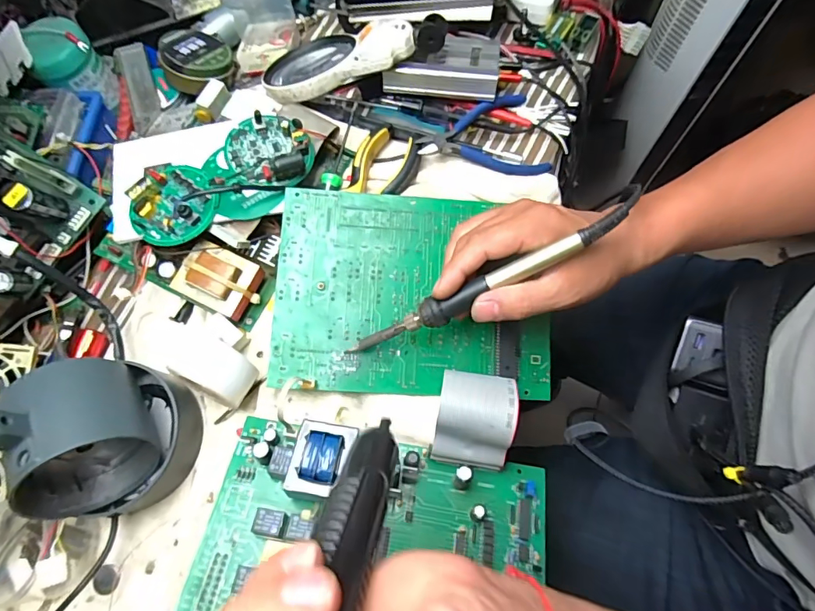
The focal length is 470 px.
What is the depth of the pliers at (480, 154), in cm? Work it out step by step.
Edge pixels: (419, 152), (552, 167)
Physical size parallel to the image plane ≈ 12.2 cm
Size in pixels = √((552 - 419)² + (167 - 152)²) = 134 px
Distance = focal length · physical size / size in pixels = 470 · 12.2 / 134 = 42.8 cm
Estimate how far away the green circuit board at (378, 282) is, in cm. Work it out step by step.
Edge pixels: (272, 320), (549, 320)
Physical size parallel to the image plane ≈ 22.1 cm
Size in pixels = 549 - 272 = 277 px
Distance = focal length · physical size / size in pixels = 470 · 22.1 / 277 = 37.5 cm
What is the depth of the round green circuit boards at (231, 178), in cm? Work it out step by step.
Edge pixels: (131, 226), (311, 137)
Physical size parallel to the image plane ≈ 16.5 cm
Size in pixels = √((311 - 131)² + (226 - 137)²) = 201 px
Distance = focal length · physical size / size in pixels = 470 · 16.5 / 201 = 38.6 cm
